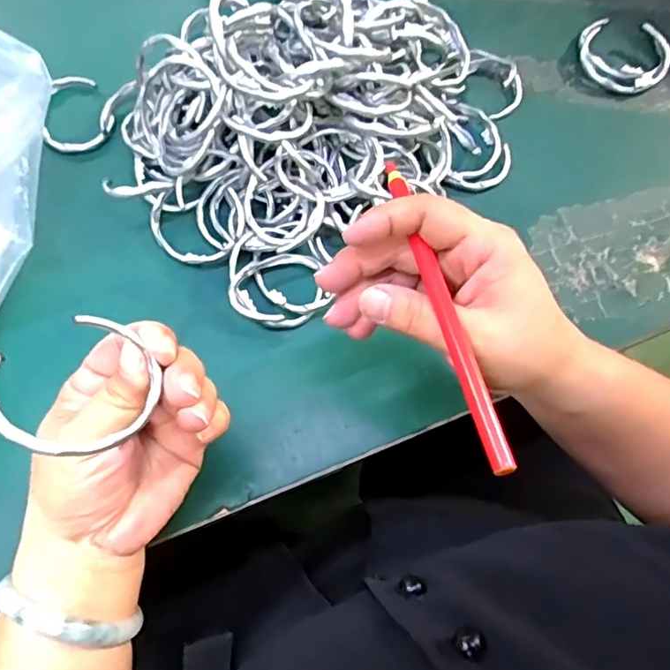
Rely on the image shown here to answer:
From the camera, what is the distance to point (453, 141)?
410mm

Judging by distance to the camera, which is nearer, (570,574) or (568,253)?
(570,574)

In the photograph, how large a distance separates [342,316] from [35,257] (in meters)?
0.223

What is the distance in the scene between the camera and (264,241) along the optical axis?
0.352m

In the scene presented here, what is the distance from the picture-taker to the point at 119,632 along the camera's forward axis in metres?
0.239

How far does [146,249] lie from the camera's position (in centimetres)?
36.8

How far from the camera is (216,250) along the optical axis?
0.364m

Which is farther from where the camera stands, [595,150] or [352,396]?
[595,150]

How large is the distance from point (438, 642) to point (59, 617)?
6.30 inches

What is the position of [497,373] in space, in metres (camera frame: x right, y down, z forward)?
(0.073, 0.018, 0.248)

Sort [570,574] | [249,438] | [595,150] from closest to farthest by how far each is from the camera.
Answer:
1. [570,574]
2. [249,438]
3. [595,150]

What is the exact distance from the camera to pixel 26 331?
0.337m

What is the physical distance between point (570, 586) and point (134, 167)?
14.03 inches

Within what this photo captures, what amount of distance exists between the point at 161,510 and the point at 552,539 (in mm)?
176

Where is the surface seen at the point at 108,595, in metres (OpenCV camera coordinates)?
(-0.105, 0.120, 0.241)

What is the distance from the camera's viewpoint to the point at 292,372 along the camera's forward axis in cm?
34.0

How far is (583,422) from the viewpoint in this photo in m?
0.275

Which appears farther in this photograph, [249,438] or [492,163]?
[492,163]

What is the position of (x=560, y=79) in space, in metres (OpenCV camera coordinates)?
(0.171, -0.195, 0.432)

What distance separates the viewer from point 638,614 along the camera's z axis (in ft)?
0.621

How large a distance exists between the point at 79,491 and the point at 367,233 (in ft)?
0.551

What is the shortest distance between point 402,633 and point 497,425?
8.6 cm

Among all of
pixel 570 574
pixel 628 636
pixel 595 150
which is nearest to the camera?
pixel 628 636
